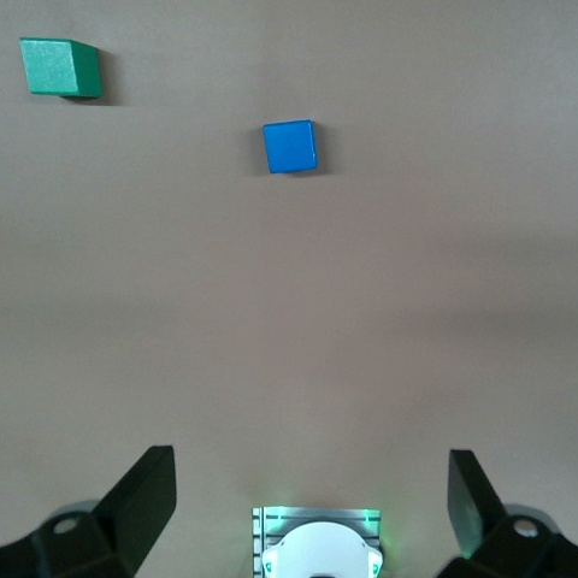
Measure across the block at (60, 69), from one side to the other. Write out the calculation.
True size ≈ 5.0 cm
Opposite edges: (60, 94), (62, 39)
Size in the image = √((62 - 60)² + (94 - 39)²) = 55 px
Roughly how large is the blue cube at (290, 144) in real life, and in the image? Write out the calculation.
True size ≈ 5.0 cm
Opposite edges: (287, 121), (294, 171)
Size in the image = √((294 - 287)² + (171 - 121)²) = 50 px
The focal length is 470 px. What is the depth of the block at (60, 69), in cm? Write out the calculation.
Depth = focal length · true size / size in the image = 470 · 5.0 / 55 = 42.7 cm
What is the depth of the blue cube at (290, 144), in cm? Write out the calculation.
Depth = focal length · true size / size in the image = 470 · 5.0 / 50 = 47.0 cm
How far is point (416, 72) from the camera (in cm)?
50.4
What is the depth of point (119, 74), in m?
0.496
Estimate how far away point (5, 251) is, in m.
0.556
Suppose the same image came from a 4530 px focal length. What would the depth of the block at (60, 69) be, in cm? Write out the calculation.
Depth = focal length · true size / size in the image = 4530 · 5.0 / 55 = 411.8 cm
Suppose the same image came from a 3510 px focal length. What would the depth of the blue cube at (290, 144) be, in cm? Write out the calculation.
Depth = focal length · true size / size in the image = 3510 · 5.0 / 50 = 351.0 cm
